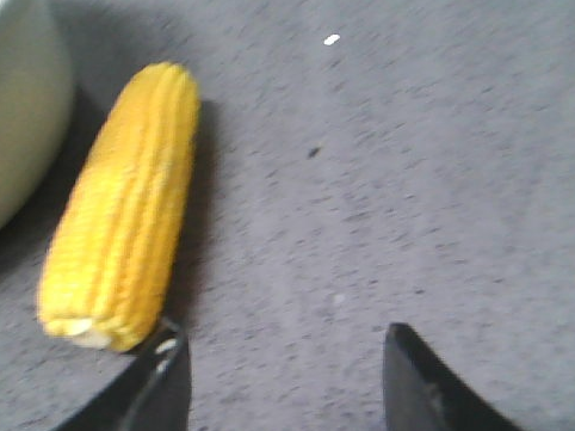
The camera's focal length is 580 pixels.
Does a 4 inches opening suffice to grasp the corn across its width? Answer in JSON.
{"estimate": true}
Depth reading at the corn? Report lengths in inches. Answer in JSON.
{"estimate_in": 9.0}
